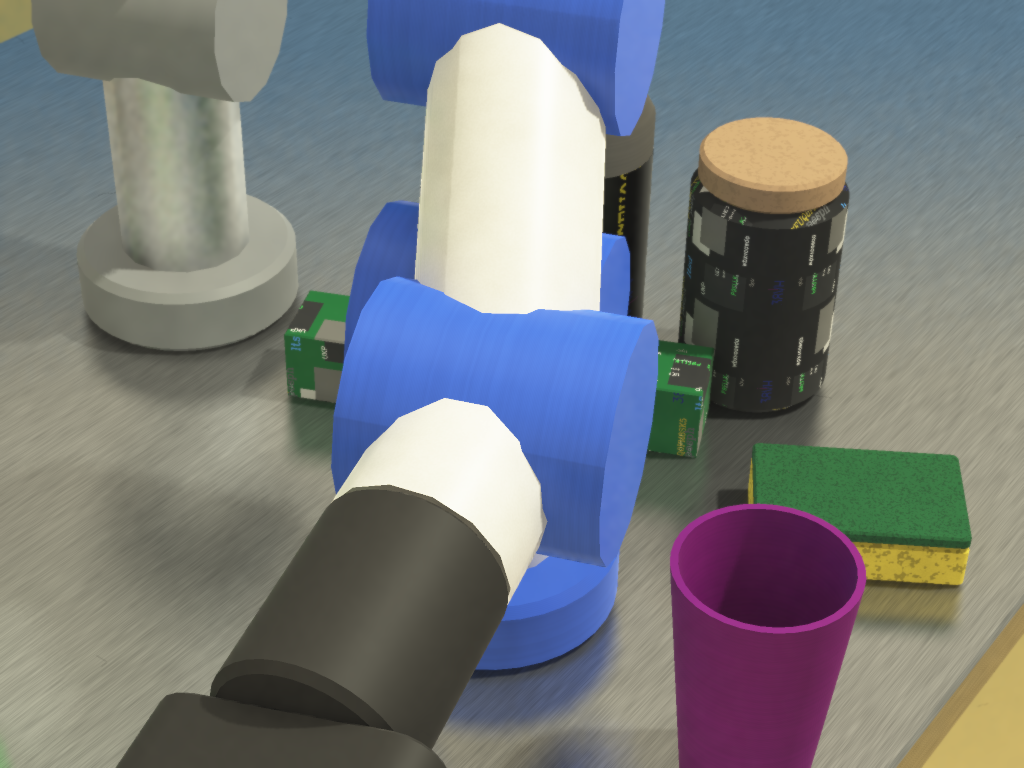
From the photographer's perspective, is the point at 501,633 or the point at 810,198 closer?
the point at 501,633

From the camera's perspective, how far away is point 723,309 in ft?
3.02

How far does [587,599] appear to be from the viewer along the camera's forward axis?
805 mm

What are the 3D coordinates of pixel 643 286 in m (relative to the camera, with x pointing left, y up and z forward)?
(-0.066, 0.049, 0.981)

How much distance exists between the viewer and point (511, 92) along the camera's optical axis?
68.0 cm

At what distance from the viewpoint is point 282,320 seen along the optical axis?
101.6cm

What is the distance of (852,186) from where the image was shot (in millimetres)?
1137

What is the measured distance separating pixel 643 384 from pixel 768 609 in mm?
128

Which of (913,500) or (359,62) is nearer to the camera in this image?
(913,500)

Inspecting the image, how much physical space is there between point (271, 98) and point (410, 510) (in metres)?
0.67

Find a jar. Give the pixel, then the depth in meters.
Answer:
[764, 259], 0.898 meters

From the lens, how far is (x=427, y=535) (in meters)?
0.59

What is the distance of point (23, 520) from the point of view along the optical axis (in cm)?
88.2

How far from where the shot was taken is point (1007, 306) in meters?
1.04

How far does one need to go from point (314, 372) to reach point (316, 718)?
0.41 meters

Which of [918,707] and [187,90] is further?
[187,90]

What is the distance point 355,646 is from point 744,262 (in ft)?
1.30

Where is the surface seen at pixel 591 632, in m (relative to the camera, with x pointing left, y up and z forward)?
(-0.033, -0.105, 0.820)

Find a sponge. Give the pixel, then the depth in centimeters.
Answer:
(875,505), 85.6 centimeters
